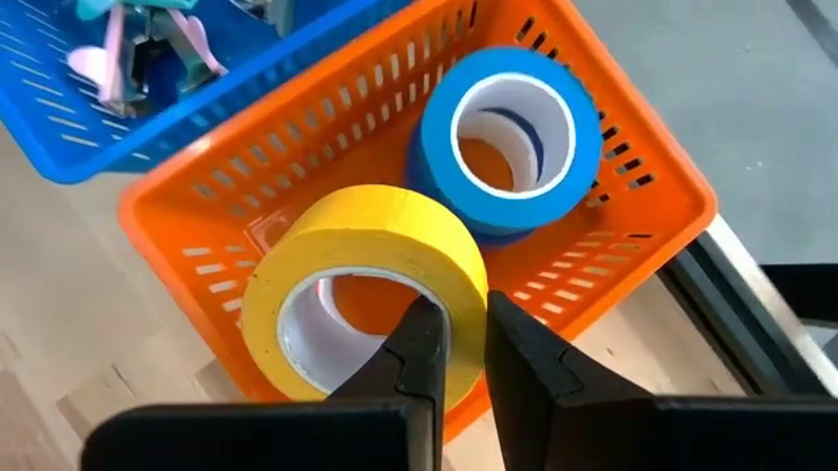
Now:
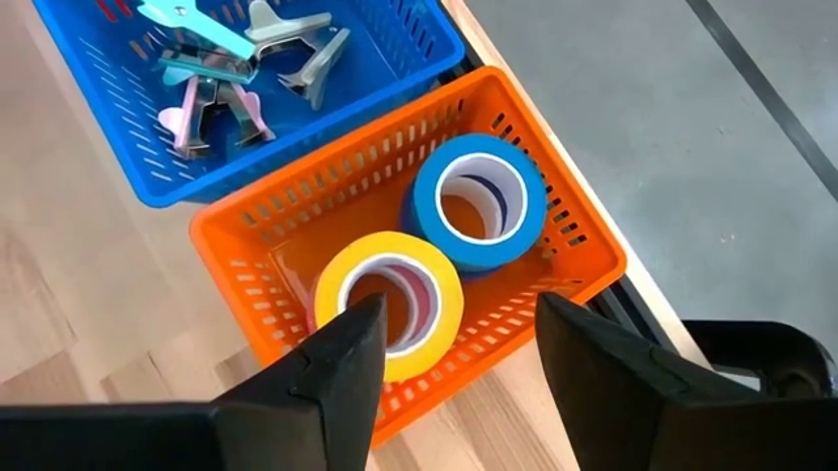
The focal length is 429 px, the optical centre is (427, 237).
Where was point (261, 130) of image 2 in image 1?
[212, 68]
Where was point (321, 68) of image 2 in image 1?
out of view
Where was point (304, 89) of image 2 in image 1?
[264, 10]
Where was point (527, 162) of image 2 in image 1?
[571, 81]
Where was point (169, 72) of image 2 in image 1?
[84, 3]
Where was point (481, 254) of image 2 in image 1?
[514, 211]
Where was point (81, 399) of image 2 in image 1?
[36, 428]
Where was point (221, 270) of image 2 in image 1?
[168, 263]
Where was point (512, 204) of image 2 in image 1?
[552, 142]
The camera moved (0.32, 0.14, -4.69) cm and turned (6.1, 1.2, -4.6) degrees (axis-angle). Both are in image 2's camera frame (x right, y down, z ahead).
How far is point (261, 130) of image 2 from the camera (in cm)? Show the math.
In image 1: (212, 68)
Lens distortion: small
Corrected for the turn = (212, 68) rotated by (-6.1, -1.2, 4.6) degrees = (221, 101)
Parallax in x = 221 - 261 = -40 px
Pixels from centre = 221 - 427 = -206 px
Depth = (focal length * move right - pixels from centre * move ahead) / parallax = (429 * 0.32 - (-206) * (-4.69)) / (-40) = (137.28 - 966.14) / (-40) = -828.86 / (-40) = 20.7 cm
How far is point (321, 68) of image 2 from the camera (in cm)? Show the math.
In image 1: out of view, so can't triangulate
Depth: about 22.2 cm
